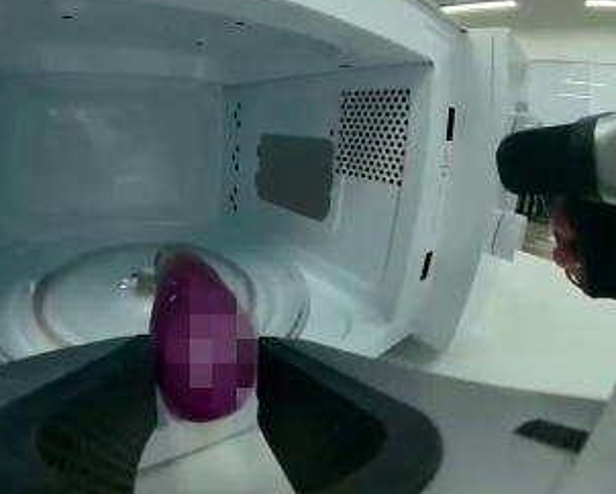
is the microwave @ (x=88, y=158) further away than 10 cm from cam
yes
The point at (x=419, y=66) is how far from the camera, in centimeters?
18.2 cm
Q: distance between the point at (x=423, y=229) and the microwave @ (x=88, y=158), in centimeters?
32.6 cm
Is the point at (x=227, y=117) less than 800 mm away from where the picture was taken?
yes
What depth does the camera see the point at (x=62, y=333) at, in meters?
0.154 m
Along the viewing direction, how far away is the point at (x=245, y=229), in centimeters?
36.3 cm
